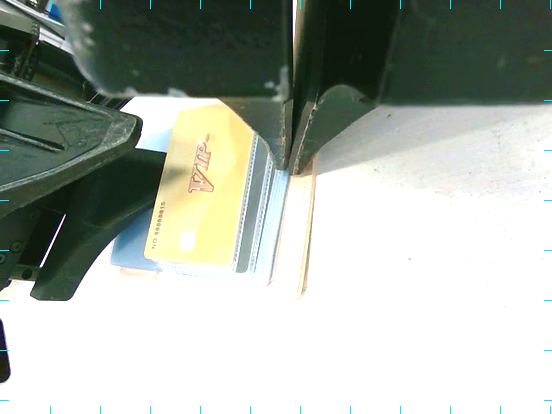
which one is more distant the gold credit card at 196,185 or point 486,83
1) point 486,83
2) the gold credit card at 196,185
2
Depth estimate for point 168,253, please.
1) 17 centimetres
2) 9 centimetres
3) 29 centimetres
1
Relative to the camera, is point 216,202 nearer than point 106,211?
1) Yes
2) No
1
